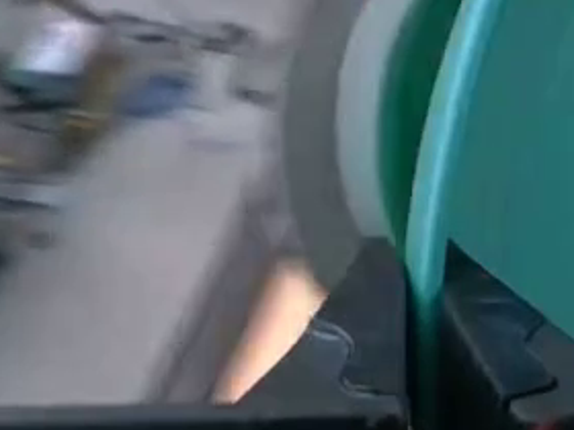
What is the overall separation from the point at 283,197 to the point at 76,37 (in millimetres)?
2832

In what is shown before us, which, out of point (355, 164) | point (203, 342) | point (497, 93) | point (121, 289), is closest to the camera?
point (497, 93)

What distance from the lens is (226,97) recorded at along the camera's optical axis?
241.7cm

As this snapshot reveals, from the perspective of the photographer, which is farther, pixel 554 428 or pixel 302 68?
pixel 302 68

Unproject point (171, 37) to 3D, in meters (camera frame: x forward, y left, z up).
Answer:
(2.902, 0.500, 0.775)

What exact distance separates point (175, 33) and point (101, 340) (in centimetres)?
144.9

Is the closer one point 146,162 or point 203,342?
point 203,342

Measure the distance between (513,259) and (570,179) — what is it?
19 millimetres

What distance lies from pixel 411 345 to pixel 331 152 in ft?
0.91

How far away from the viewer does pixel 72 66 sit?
2878mm

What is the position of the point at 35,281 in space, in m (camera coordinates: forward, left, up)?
(2.369, 0.847, -0.221)

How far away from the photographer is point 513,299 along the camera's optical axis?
0.08 metres

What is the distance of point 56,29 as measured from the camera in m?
3.08

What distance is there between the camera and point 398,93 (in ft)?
1.03

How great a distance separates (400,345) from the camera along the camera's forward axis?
71mm

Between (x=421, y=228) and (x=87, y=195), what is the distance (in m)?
2.55

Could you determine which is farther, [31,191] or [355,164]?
[31,191]

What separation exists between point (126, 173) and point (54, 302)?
516 millimetres

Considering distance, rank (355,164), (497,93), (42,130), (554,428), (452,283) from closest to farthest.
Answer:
(554,428)
(452,283)
(497,93)
(355,164)
(42,130)

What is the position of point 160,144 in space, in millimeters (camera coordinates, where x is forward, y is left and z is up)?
(2466, 454, 261)

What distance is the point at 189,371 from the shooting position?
1.77 metres

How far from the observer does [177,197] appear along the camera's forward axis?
2226 millimetres

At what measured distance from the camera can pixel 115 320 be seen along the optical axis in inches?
80.31
